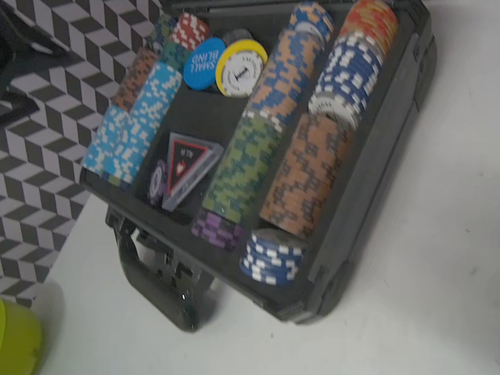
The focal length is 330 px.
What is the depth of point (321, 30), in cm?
24.7
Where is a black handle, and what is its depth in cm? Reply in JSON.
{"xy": [168, 290], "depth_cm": 29.7}
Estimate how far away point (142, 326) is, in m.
0.330
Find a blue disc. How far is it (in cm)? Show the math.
Pixel: (201, 65)
Opposite edges: (195, 89), (210, 38)
Apparent size = √((210 - 195)² + (89 - 38)²) = 53 px
Physical size ≈ 5.1 cm
Distance = focal length × physical size / apparent size = 330 × 5.1 / 53 = 31.8 cm
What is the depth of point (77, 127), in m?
0.497
